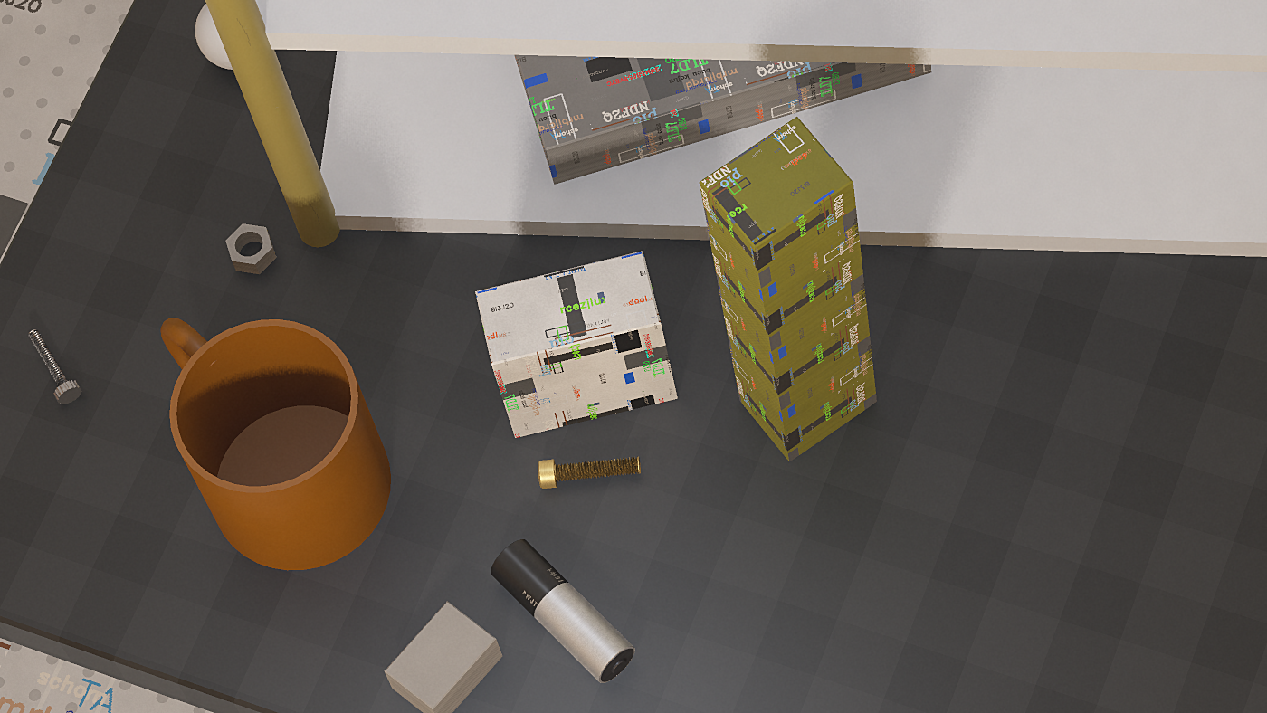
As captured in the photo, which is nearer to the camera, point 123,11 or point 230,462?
point 230,462

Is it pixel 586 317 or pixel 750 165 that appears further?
pixel 586 317

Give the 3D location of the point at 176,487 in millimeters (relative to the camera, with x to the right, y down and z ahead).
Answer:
(-202, 58, 1639)

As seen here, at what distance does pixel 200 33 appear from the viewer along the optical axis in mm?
1707

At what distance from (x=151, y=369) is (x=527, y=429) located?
17.6cm

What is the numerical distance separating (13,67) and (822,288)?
1130 mm

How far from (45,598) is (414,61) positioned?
0.30 metres

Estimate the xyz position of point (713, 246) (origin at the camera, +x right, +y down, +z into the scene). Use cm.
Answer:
(3.2, -4.4, 149.1)

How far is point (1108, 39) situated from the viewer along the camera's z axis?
148.6 cm

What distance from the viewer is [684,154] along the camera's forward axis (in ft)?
5.48

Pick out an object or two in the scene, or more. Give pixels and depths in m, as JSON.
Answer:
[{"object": "nut", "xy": [245, 238], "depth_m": 1.684}]

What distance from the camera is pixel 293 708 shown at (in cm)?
158.8

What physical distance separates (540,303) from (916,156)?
197 mm

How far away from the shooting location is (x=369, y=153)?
1.69m

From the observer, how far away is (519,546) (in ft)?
5.21

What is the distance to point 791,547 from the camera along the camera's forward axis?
1596 millimetres

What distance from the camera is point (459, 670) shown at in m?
1.56

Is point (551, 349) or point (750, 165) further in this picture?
point (551, 349)
